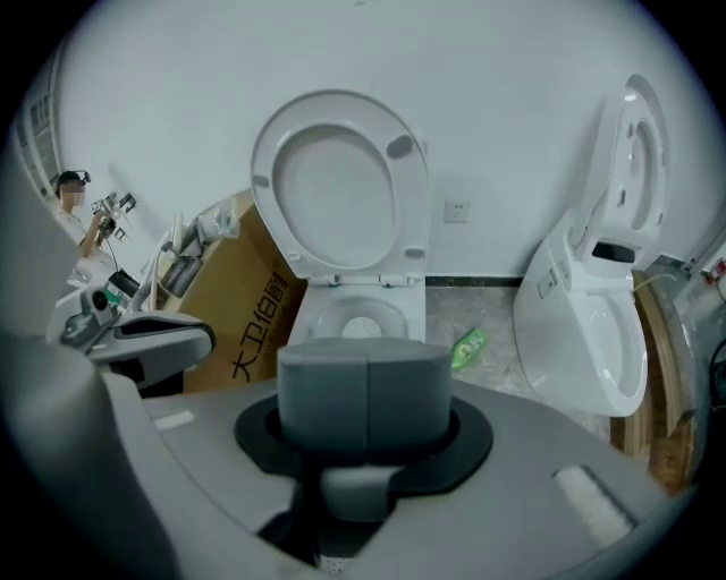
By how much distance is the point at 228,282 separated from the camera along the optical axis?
1.176ft

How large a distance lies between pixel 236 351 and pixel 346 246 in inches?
15.75

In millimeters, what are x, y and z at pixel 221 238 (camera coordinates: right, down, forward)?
(-347, -115, 329)

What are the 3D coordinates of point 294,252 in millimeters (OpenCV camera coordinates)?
(-184, -87, 411)

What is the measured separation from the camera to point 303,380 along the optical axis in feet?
0.167

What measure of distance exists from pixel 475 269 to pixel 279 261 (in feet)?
2.720

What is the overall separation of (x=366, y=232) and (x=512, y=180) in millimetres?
487

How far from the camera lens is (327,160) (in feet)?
0.819

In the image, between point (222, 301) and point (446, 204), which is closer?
point (222, 301)

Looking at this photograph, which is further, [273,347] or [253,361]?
[273,347]

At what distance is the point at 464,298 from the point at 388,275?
59.5cm

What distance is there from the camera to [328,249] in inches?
16.07

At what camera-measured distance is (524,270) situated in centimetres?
65.7

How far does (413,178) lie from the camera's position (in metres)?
0.238

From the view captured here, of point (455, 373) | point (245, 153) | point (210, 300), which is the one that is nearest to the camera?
point (210, 300)

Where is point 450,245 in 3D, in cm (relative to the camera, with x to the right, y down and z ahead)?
(34.2, -16.7, 64.4)

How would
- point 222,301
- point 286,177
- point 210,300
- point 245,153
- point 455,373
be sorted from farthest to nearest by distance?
point 455,373
point 245,153
point 222,301
point 210,300
point 286,177

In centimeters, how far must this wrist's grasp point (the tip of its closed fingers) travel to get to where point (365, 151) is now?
29.5

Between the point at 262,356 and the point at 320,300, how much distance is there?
253mm

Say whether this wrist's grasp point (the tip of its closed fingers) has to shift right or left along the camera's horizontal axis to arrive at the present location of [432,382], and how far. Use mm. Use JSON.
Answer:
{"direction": "right", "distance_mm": 30}

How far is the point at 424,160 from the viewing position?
0.214 m

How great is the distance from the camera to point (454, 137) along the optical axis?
0.334 m

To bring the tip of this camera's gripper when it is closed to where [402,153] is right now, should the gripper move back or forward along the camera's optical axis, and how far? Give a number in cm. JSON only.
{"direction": "forward", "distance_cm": 10.7}

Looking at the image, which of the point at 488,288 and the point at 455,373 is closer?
the point at 455,373

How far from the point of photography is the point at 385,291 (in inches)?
18.39

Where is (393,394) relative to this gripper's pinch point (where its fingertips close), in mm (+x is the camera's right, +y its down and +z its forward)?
(16, -17, -55)

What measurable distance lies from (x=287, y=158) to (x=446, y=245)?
0.617 m
